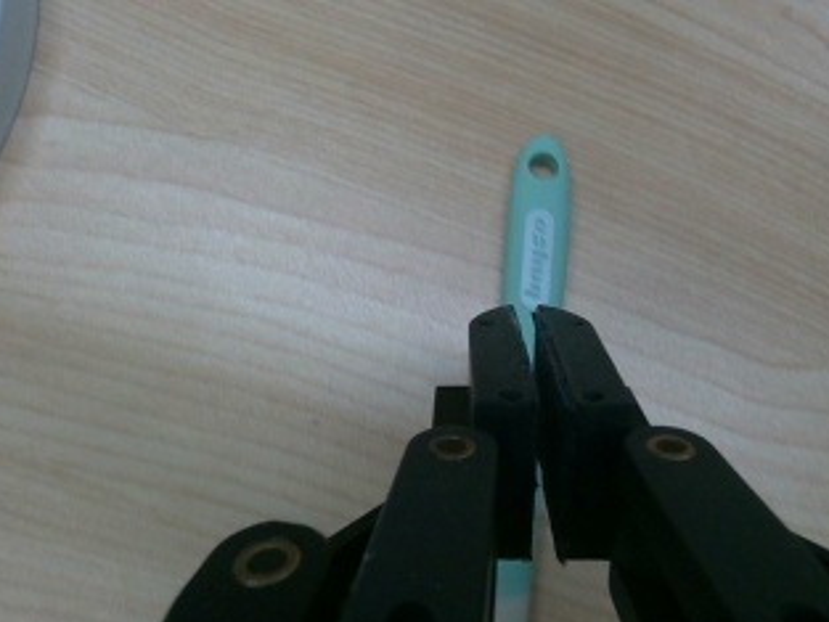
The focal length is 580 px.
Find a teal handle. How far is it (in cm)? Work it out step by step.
Pixel: (536, 255)
Opposite edges: (506, 243), (567, 248)
Size in pixels = √((567 - 506)² + (248 - 243)²) = 61 px
Real size ≈ 1.5 cm
Depth = focal length × real size / size in pixels = 580 × 1.5 / 61 = 14.3 cm
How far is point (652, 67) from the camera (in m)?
0.16
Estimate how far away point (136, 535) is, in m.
0.13
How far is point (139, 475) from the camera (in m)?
0.13
